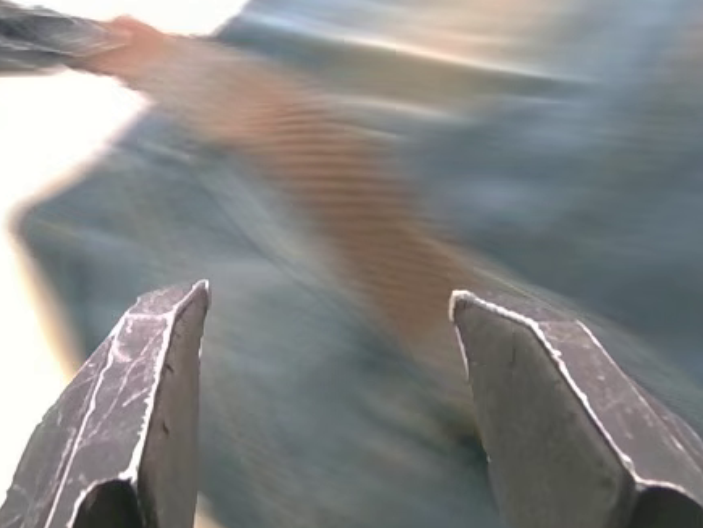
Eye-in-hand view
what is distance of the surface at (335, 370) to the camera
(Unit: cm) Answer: 20.7 cm
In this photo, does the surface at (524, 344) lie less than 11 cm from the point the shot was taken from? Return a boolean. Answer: true
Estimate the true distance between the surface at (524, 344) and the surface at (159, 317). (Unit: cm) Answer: 4.6 cm
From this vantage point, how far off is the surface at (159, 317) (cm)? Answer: 7.9 cm
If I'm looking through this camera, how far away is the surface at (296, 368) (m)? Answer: 0.212 m
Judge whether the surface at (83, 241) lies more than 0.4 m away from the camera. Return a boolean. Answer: false
